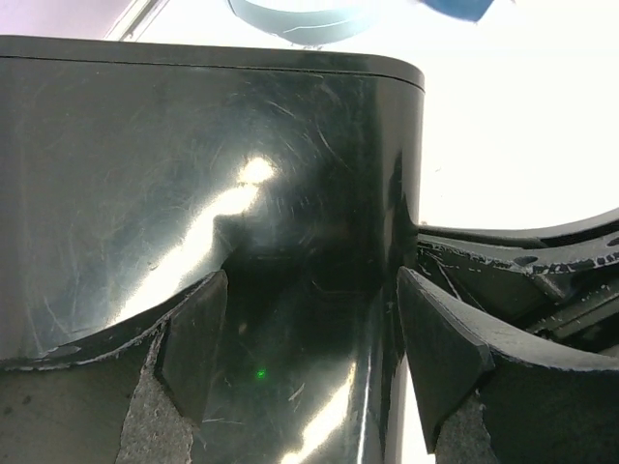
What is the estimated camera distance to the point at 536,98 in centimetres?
33.6

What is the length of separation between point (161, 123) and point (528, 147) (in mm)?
321

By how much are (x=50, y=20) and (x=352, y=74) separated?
294mm

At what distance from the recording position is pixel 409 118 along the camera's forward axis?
6.28 inches

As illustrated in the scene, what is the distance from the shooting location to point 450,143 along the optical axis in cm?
33.6

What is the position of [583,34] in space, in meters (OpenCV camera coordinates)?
(0.238, -0.177, 0.333)

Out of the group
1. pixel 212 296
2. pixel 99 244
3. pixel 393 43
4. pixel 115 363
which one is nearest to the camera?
pixel 115 363

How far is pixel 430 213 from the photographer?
0.341 metres

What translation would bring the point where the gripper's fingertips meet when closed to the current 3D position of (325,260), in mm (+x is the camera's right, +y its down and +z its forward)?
(6, -8, 5)

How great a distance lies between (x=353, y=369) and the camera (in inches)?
6.03

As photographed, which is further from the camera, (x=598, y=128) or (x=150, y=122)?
(x=598, y=128)

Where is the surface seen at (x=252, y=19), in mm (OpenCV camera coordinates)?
(-52, -178, 313)

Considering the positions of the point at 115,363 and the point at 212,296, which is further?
the point at 212,296

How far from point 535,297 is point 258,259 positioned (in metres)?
0.116

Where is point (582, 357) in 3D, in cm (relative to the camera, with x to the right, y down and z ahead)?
(4.9, 2.3, 6.9)

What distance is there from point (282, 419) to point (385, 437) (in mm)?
44

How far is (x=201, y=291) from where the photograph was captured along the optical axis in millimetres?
119

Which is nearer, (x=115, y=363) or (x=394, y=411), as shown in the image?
(x=115, y=363)

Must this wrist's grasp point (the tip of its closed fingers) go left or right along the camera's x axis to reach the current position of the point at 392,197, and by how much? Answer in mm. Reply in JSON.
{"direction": "right", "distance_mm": 34}

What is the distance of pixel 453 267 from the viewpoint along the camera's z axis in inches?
6.96

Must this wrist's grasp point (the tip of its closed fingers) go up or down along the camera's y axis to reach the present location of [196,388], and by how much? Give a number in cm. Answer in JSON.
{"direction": "down", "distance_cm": 2.8}

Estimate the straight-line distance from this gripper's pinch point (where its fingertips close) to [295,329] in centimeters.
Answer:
2.2

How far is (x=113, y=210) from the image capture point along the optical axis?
5.80 inches

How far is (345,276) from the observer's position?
0.155 meters

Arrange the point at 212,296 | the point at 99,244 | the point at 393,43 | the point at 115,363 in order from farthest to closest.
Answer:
the point at 393,43 → the point at 99,244 → the point at 212,296 → the point at 115,363

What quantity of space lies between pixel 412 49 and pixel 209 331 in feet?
0.995

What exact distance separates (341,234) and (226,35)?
9.85 inches
